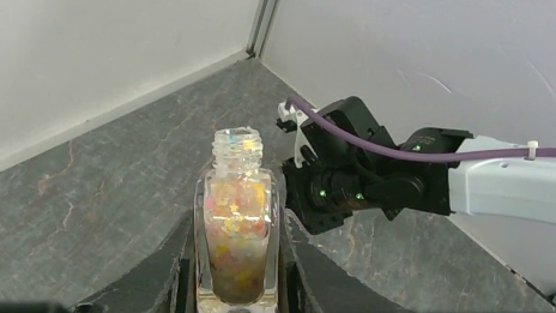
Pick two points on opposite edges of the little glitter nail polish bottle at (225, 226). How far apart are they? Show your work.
Actual span ≈ 2.0 cm
Endpoints: (195, 226), (278, 226)
Span in the image = 278 - 195 = 83 px
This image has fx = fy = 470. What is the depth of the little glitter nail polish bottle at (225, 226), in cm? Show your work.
Depth = focal length · actual span / span in the image = 470 · 2.0 / 83 = 11.3 cm
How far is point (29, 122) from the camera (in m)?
0.694
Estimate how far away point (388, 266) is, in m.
0.719
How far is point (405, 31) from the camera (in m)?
0.773
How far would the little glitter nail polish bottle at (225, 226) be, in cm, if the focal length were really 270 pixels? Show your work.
Depth = focal length · actual span / span in the image = 270 · 2.0 / 83 = 6.5 cm
